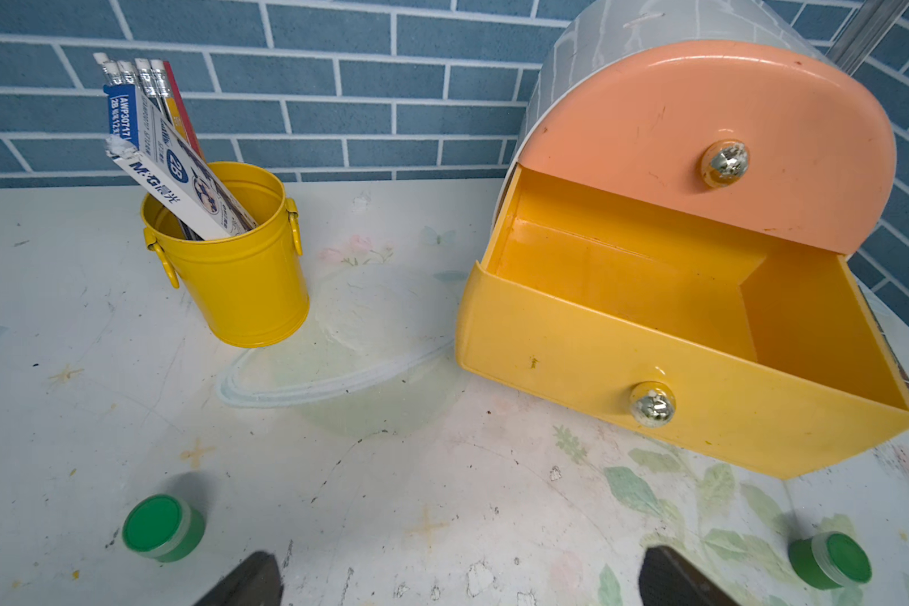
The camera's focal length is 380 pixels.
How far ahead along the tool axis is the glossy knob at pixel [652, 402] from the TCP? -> Approximately 9.9 cm.
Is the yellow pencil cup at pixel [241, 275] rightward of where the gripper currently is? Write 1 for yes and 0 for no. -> 0
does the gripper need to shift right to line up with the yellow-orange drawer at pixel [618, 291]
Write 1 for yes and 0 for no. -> 1
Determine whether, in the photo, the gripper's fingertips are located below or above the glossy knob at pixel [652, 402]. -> Below.
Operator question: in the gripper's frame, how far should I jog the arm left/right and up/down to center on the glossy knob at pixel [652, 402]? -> Right: 9.9 cm, then down: 2.8 cm.
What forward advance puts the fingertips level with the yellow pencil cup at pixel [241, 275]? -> Approximately 21.5 cm.
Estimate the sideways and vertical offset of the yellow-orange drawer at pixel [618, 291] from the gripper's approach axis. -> Right: 12.8 cm, then down: 2.0 cm.
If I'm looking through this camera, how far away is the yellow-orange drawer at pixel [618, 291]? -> Approximately 30.9 cm.
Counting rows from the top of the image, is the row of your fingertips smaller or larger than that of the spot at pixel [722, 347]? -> Larger.
